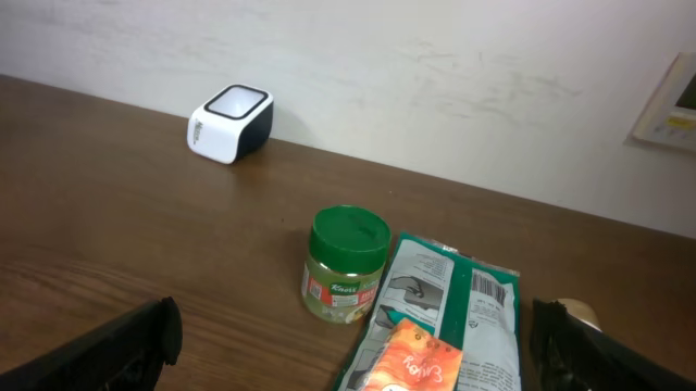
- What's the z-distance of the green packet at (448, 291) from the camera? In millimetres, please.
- Along the camera's viewing axis, the green packet at (448, 291) is 339 mm out.
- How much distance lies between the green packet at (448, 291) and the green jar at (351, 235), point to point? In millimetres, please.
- The straight-line distance between the green packet at (448, 291) and the green jar at (351, 235) is 129 mm.
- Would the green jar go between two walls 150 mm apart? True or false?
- true
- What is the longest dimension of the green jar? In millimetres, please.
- Along its longest axis, the green jar measures 98 mm.
